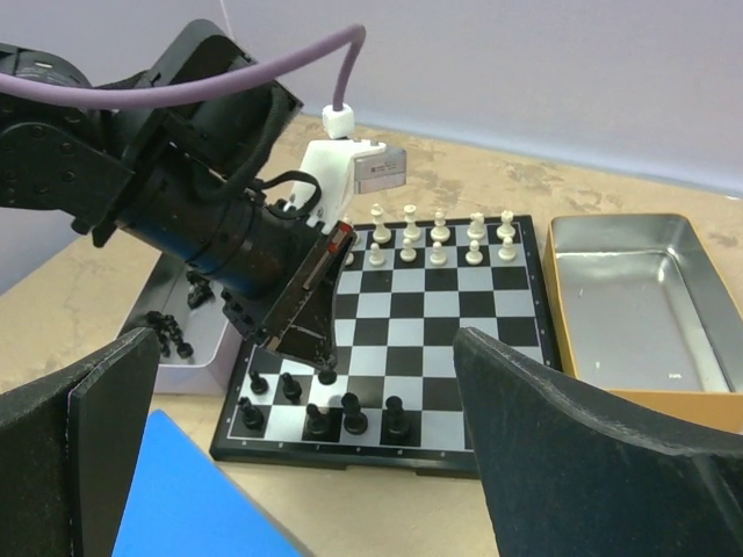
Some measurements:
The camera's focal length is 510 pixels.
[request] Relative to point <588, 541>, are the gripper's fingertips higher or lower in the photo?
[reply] higher
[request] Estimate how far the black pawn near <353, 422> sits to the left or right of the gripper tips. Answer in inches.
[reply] 1.4 right
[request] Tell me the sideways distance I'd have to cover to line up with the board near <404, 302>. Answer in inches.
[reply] 3.6 right
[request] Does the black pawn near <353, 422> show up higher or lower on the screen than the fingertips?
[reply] lower
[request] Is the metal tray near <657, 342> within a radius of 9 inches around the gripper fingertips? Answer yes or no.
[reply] no
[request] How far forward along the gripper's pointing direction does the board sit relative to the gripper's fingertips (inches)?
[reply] 8.1
